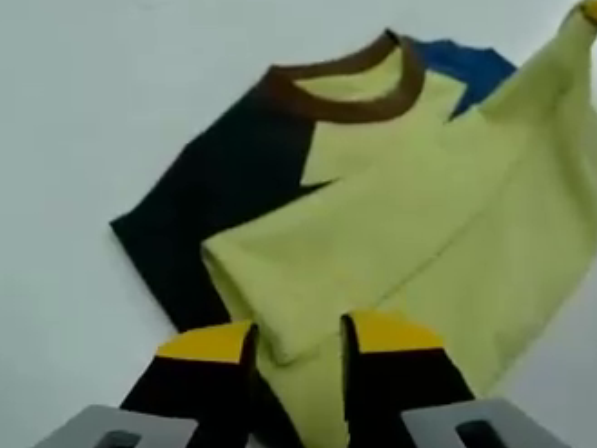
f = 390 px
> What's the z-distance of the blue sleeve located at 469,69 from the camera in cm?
28.4 cm
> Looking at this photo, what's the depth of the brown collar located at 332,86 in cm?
24.5 cm
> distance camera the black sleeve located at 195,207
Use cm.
18.6 cm
